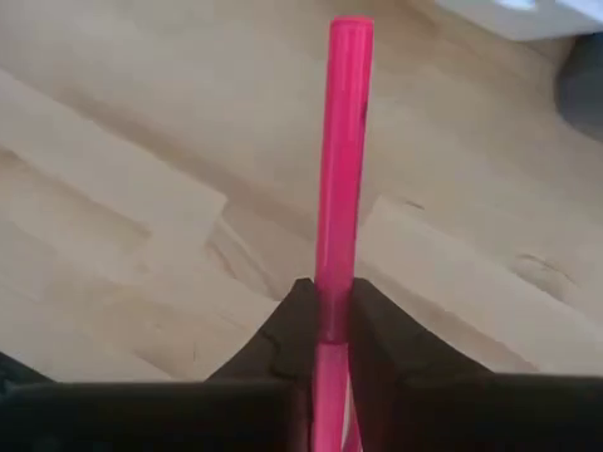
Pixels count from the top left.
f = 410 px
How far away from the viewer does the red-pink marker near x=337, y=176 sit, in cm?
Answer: 9.3 cm
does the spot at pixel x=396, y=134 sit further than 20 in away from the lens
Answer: no
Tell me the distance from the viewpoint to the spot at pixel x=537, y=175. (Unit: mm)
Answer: 232 mm
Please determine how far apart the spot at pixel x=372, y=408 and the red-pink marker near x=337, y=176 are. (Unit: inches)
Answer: 1.9 in
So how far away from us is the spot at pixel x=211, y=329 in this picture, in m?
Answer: 0.275 m
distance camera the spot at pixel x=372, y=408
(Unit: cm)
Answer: 7.6 cm
